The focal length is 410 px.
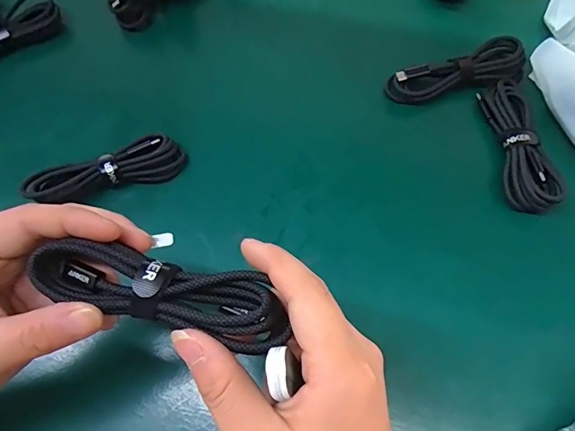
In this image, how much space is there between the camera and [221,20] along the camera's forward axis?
43.0cm

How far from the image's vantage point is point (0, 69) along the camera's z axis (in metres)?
0.39

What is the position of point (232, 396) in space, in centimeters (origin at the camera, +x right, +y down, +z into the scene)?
(-2.1, 6.7, 15.1)

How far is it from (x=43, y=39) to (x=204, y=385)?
0.40 meters

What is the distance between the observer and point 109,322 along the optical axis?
0.610 feet

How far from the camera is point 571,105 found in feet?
1.00

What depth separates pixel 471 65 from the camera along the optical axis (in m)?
0.33

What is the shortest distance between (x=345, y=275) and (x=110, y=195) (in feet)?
0.63

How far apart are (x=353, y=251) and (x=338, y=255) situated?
0.01 meters

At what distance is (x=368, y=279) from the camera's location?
0.29 m

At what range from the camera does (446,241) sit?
0.30 m

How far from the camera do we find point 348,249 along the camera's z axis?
0.965ft

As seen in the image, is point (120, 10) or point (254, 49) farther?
point (254, 49)

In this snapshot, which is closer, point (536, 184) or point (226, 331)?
point (226, 331)

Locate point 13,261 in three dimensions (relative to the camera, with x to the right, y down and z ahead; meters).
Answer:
(-0.122, 0.020, 0.180)

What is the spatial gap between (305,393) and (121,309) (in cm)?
8.4

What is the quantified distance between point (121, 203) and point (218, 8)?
23.7cm

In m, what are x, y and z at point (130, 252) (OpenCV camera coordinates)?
(-0.073, 0.017, 0.189)

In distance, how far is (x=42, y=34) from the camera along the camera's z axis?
391mm

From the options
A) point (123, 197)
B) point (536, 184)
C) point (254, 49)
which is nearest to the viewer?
point (536, 184)

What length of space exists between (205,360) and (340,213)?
0.583 feet

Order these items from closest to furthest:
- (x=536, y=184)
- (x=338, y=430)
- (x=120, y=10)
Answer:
1. (x=338, y=430)
2. (x=536, y=184)
3. (x=120, y=10)

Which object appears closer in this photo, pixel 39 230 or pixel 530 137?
pixel 39 230
